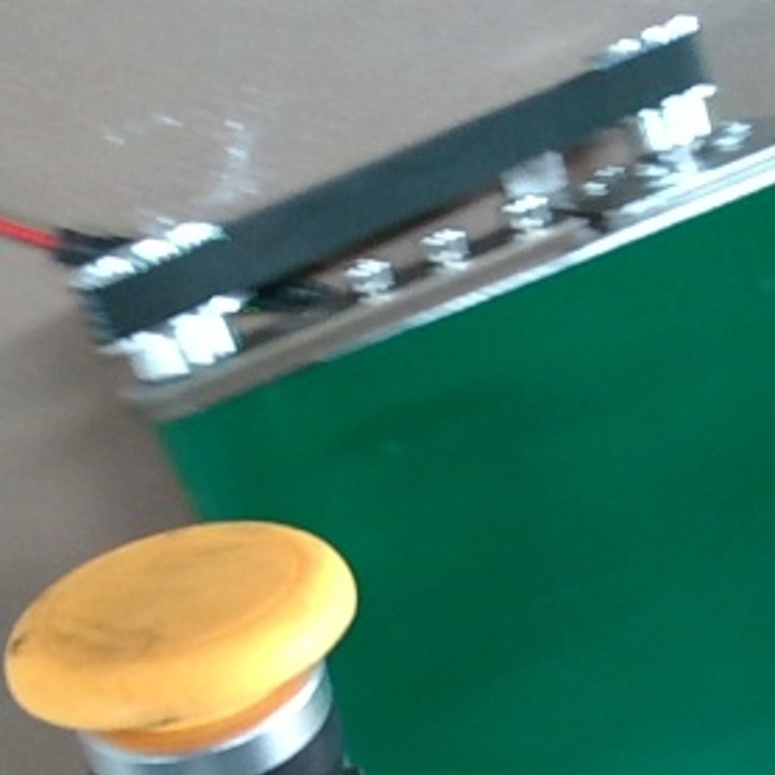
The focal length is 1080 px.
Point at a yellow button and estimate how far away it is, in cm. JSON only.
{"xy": [168, 645], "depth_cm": 11.0}
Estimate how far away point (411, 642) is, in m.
0.200
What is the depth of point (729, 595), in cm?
20.3
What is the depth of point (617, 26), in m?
0.232
